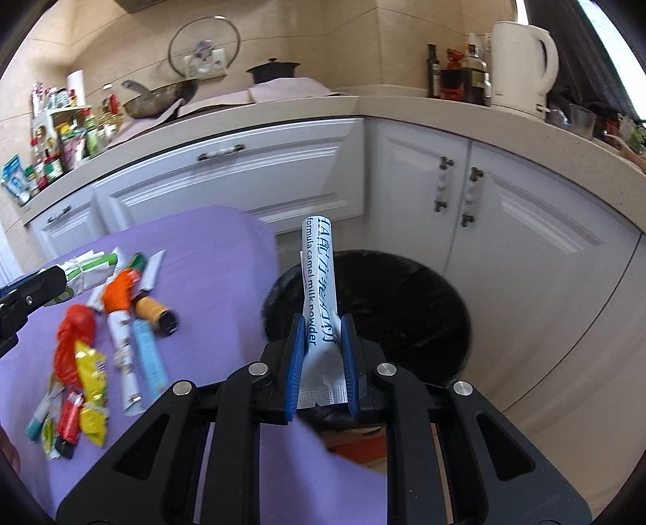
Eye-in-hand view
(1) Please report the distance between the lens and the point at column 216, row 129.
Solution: 20.6 in
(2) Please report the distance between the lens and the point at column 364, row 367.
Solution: 3.1 in
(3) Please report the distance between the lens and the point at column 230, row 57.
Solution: 30.0 in
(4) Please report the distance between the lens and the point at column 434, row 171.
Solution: 18.5 in
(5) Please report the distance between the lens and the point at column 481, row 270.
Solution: 16.7 in
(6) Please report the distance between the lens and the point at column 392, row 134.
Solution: 22.2 in
